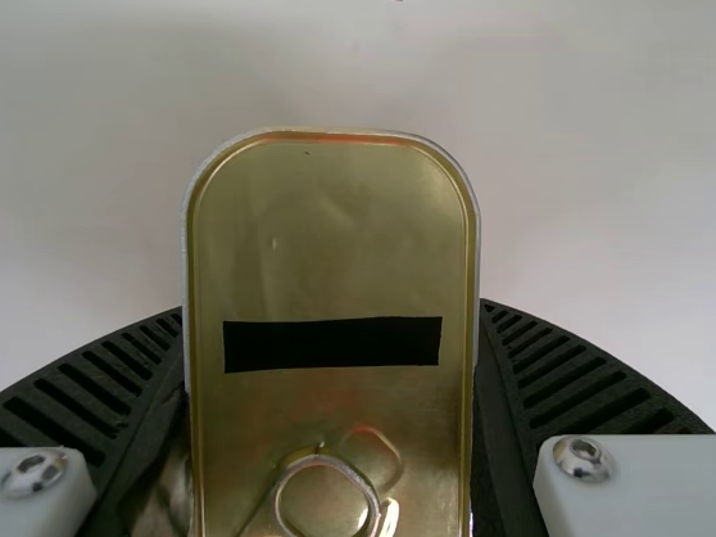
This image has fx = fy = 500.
depth reading for the surface at 448,12 - 0.178 meters
estimated 3D distance, the surface at 448,12 to the gold tin @ 330,253 - 0.126 meters
the surface at 252,181 → the surface at 371,4 length - 0.112 meters
depth at the gold tin @ 330,253 - 0.098 meters
